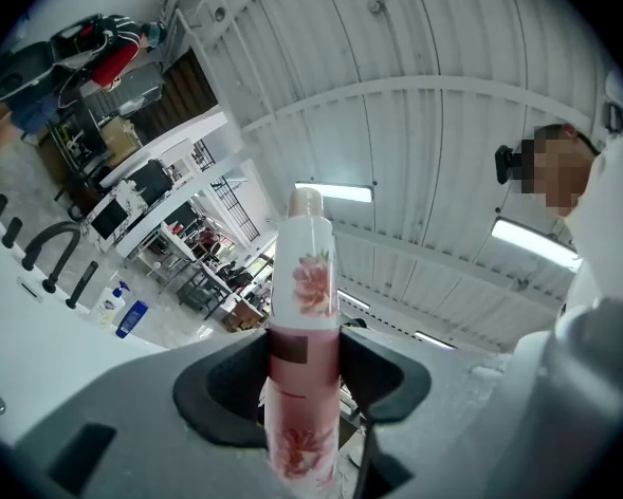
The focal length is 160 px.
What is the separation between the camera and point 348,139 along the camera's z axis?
1631 mm

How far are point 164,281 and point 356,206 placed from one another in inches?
141.16

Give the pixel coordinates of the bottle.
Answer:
(301, 350)

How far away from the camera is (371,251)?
9.247ft

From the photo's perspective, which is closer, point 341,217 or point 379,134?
point 379,134

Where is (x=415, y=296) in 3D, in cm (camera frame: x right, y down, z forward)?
(210.5, 94.8, 286.9)

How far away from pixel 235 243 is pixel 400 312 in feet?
19.324

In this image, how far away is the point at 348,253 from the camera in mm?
3336

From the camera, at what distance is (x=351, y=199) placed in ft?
6.068

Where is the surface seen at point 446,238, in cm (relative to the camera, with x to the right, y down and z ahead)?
(169.7, -14.0, 167.3)

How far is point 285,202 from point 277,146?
1.351 meters

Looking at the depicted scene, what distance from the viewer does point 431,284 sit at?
2.378 m

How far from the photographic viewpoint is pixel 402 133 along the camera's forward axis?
4.072 ft

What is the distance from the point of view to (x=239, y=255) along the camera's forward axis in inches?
224.72

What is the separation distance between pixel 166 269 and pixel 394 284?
4.301m

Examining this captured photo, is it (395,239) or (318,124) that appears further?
(395,239)

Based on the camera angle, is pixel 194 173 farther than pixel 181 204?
Yes

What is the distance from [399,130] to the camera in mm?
1236
